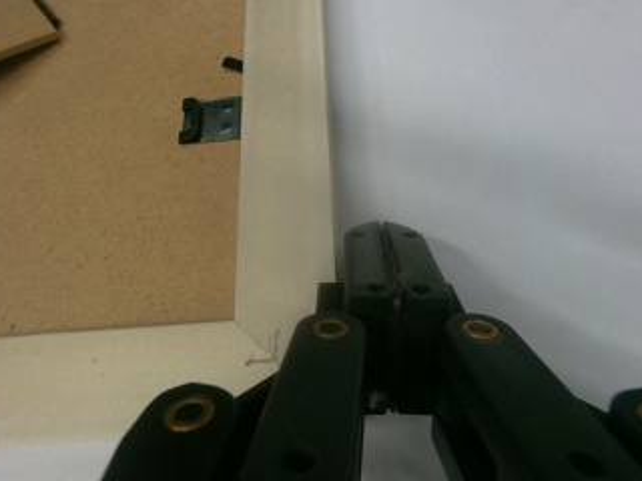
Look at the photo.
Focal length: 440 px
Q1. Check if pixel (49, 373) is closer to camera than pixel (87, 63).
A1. Yes.

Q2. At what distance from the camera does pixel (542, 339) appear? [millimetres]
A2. Around 133 millimeters.

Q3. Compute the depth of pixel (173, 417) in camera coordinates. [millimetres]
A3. Around 57 millimeters.

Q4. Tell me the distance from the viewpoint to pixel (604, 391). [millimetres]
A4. Around 126 millimeters.

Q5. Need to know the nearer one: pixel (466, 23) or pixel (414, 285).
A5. Pixel (414, 285).

